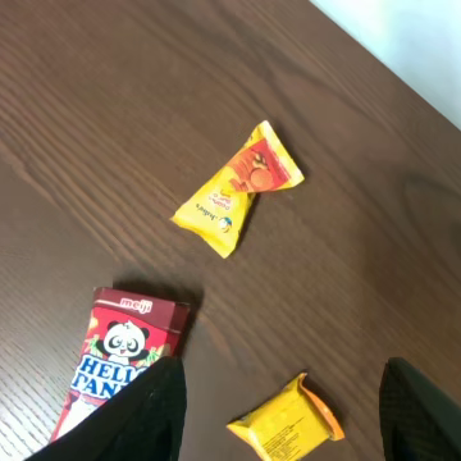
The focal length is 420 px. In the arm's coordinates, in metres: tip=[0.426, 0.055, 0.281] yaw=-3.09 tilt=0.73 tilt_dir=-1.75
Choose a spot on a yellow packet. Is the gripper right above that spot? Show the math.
Yellow packet: at (260, 170)
Where the gripper would land: (212, 347)
Offset right in the picture ~ 0.034 m
Offset up in the picture ~ 0.156 m
Picture right, in the arm's axes = (cos(yaw), sin(yaw)) = (cos(-3.09), sin(-3.09)) = (-0.999, -0.052)
Picture up, in the arm's axes = (-sin(yaw), cos(yaw)) = (0.052, -0.999)
Move = offset right * picture right + offset up * picture up = 0.034 * (-0.999, -0.052) + 0.156 * (0.052, -0.999) = (-0.026, -0.158) m
New position = tip + move = (0.426, 0.055) + (-0.026, -0.158) = (0.400, -0.103) m
Distance to move = sqrt((-0.026)**2 + (-0.158)**2) = 0.160 m
Lined up (within 0.02 m)? 0.160 >= 0.02, so no
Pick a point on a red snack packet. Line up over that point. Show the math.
Red snack packet: at (136, 320)
Where the gripper would land: (212, 347)
Offset right in the picture ~ -0.061 m
Offset up in the picture ~ 0.020 m
Picture right, in the arm's axes = (cos(yaw), sin(yaw)) = (cos(-3.09), sin(-3.09)) = (-0.999, -0.052)
Picture up, in the arm's axes = (-sin(yaw), cos(yaw)) = (0.052, -0.999)
Move = offset right * picture right + offset up * picture up = -0.061 * (-0.999, -0.052) + 0.020 * (0.052, -0.999) = (0.062, -0.017) m
New position = tip + move = (0.426, 0.055) + (0.062, -0.017) = (0.488, 0.038) m
Distance to move = sqrt(0.062**2 + (-0.017)**2) = 0.064 m
Lined up before the move (within 0.02 m)? 0.064 >= 0.02, so no
